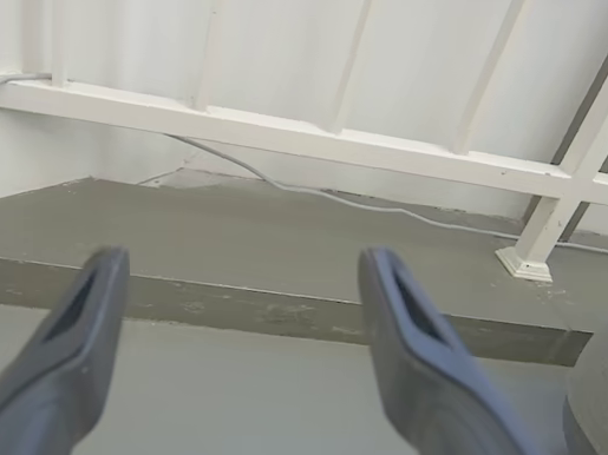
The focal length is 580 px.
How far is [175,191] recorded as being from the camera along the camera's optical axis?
37.13 inches

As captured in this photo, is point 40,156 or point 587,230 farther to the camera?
point 587,230

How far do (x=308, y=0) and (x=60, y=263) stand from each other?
573 mm

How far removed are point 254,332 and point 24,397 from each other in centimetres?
74.2

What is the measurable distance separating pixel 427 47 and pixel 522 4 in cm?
23.3

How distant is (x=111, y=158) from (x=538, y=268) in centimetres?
72.9

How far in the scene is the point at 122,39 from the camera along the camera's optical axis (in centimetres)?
83.4

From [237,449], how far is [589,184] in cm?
66.2

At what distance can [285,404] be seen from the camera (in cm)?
71.2

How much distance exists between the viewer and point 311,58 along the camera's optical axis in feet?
3.27

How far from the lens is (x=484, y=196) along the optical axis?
44.69 inches

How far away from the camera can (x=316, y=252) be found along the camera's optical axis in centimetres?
89.4

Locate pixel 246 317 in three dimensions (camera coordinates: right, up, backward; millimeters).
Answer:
(-80, -123, -789)

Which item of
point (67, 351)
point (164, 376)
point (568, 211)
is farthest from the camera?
point (568, 211)

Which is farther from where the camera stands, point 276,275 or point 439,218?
point 439,218

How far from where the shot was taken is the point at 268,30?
95.8 centimetres

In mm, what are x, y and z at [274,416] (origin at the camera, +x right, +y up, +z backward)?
(-36, -226, -691)

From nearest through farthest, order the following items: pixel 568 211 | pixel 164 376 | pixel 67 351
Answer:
pixel 67 351, pixel 164 376, pixel 568 211

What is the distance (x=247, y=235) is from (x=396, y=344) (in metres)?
0.80

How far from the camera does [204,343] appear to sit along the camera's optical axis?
2.488ft

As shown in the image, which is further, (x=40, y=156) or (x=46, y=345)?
(x=40, y=156)

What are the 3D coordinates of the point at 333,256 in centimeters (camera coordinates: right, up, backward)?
(4.3, -4.3, -89.9)

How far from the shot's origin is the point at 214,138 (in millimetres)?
783
